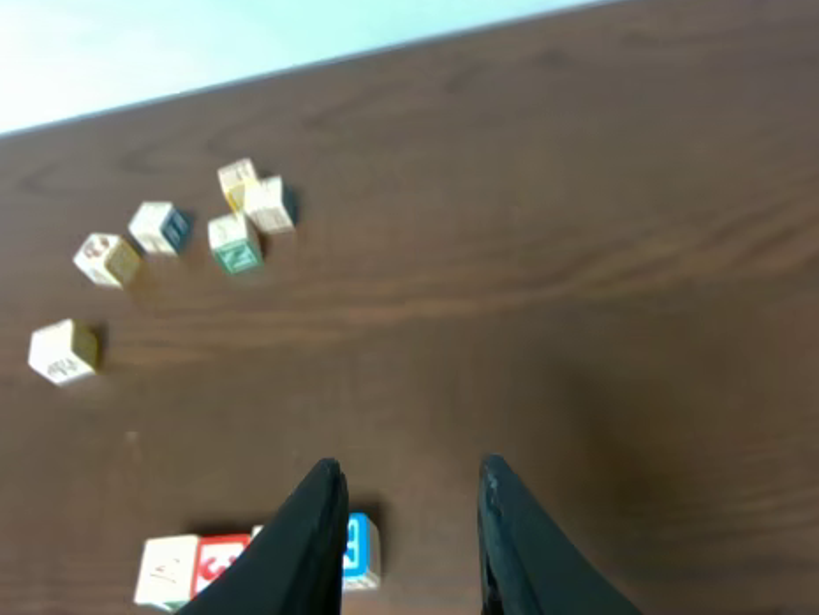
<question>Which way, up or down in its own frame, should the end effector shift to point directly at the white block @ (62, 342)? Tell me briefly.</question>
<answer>The gripper should go down.</answer>
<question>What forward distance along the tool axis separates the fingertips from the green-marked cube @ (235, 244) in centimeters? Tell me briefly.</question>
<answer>The green-marked cube @ (235, 244) is 32.8 cm ahead.</answer>
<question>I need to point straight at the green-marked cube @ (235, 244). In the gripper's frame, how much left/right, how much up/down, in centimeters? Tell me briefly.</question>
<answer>Go 12.4 cm to the left and 7.0 cm down.</answer>
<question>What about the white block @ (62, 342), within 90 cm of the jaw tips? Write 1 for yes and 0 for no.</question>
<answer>1</answer>
